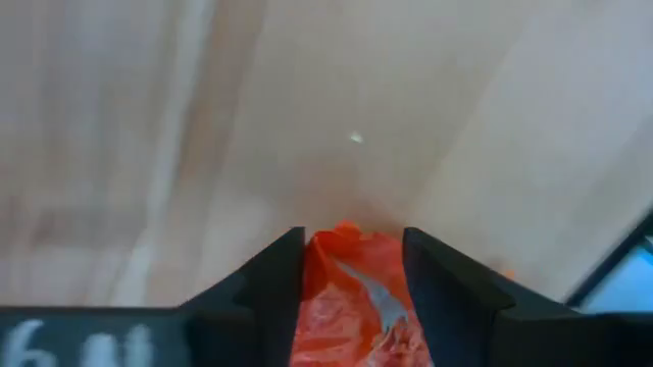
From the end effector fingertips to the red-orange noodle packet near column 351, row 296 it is 0.017 meters.
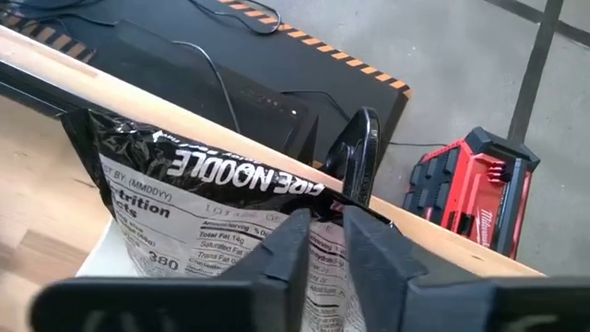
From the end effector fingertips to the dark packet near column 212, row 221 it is 0.045 meters.
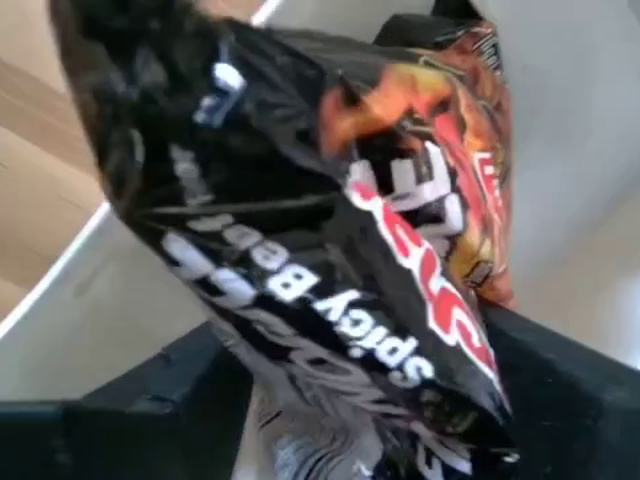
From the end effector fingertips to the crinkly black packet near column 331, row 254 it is 0.052 meters.
